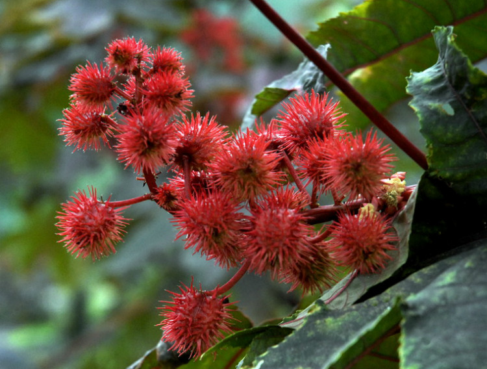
What is the depth value of the green leaf near (377, 277)? Answer in inches. No need to be exact. Use a full sentence. Answer: The image puts the green leaf near (377, 277) at a depth of 13 inches.
